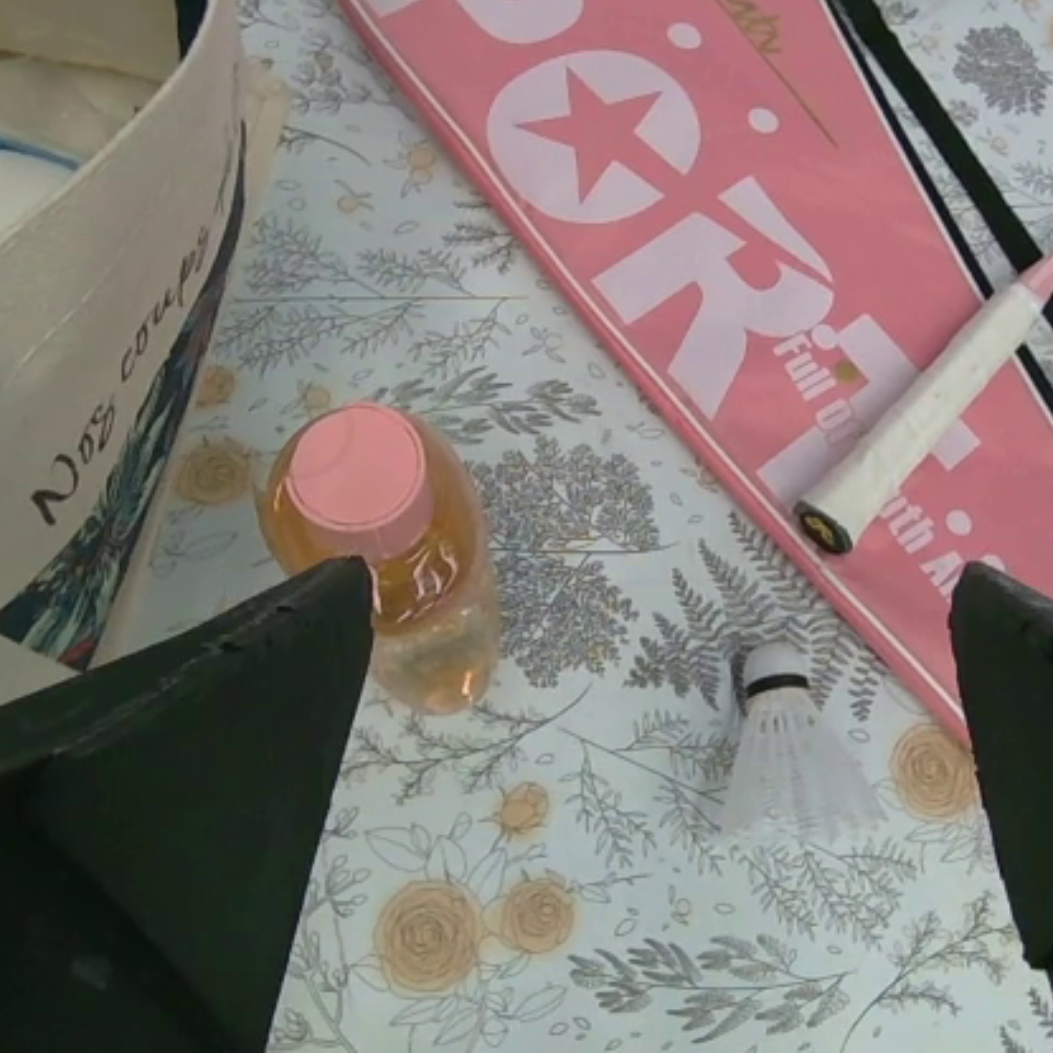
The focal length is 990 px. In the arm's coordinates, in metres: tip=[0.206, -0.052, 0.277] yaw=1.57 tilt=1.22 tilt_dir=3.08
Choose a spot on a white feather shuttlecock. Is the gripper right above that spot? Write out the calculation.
White feather shuttlecock: pixel (797, 787)
Going straight down, the gripper lands at: (551, 724)
Error right in the image ≈ 0.103 m
Error up in the image ≈ -0.024 m
Image right, in the arm's axes = (cos(yaw), sin(yaw)) = (cos(1.57), sin(1.57)) = (0.001, 1.000)
Image up, in the arm's axes = (-sin(yaw), cos(yaw)) = (-1.000, 0.001)
Move = error right * image right + error up * image up = 0.103 * (0.001, 1.000) + (-0.024) * (-1.000, 0.001) = (0.024, 0.103) m
Target = tip + move = (0.206, -0.052) + (0.024, 0.103) = (0.230, 0.051) m
Length of the move = sqrt(0.024^2 + 0.103^2) = 0.106 m
Lined up (within 0.02 m)? 0.106 >= 0.02, so no
